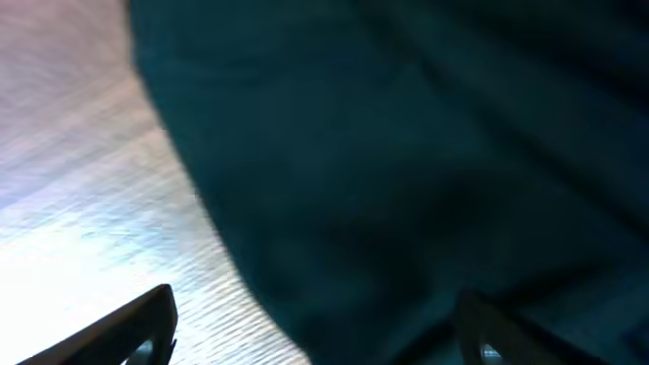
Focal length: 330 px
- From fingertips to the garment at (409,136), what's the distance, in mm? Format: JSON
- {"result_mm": 73}
